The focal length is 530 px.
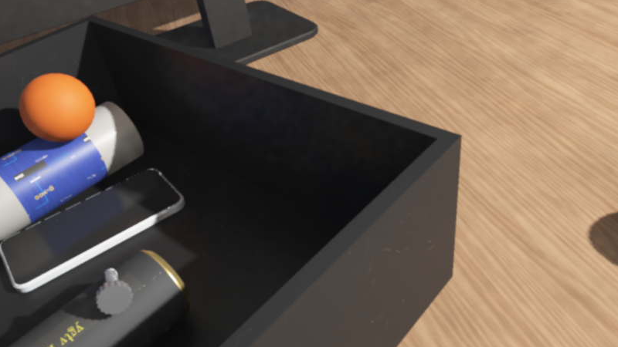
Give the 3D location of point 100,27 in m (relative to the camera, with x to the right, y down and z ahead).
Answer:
(-0.196, -0.138, 0.501)

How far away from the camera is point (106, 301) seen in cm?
29.9

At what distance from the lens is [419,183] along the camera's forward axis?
0.889 ft

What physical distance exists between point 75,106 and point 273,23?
1.218ft

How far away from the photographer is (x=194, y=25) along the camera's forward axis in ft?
2.51

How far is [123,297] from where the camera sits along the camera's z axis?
30.3 cm

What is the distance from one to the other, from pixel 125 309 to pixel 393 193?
0.579ft

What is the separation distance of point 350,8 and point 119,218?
18.88 inches

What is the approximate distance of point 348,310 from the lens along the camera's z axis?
258 mm

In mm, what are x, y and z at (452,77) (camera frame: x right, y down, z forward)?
(158, -106, 577)

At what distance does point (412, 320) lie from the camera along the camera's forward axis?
33.4cm

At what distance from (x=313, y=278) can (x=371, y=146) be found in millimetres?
130

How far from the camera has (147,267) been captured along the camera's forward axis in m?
0.33

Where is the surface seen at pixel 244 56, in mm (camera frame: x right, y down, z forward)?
(-81, -147, 661)

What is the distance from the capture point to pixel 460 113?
52.0cm

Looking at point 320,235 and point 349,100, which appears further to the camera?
point 320,235

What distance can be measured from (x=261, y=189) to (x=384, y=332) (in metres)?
0.20

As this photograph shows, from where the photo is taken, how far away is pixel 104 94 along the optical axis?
55.0 centimetres

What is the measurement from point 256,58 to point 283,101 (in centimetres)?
31.6
